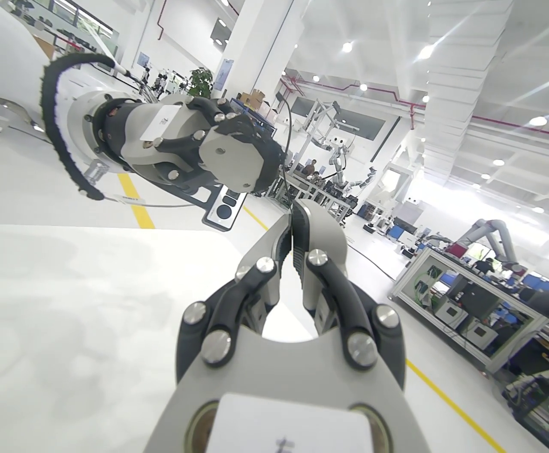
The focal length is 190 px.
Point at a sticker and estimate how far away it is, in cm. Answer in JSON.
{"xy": [291, 423], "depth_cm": 4.3}
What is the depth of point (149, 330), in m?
0.272
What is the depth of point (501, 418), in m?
1.599
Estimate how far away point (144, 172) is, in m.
0.157
